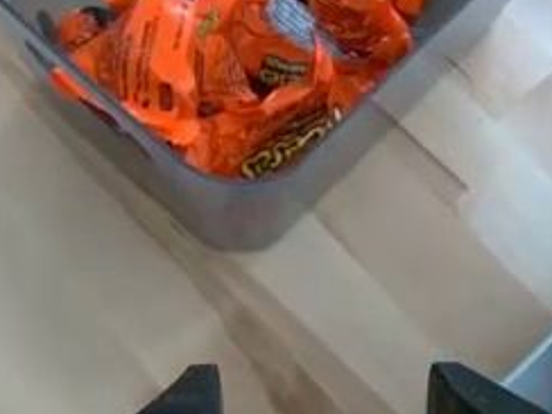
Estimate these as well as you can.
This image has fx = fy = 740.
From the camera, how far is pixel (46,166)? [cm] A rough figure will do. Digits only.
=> 29
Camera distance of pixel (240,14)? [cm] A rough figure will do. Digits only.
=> 30
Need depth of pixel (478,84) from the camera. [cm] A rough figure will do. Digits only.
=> 32
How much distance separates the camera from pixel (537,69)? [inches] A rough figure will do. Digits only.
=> 13
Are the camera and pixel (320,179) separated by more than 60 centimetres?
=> no
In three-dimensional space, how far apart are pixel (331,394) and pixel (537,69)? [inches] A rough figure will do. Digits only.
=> 7
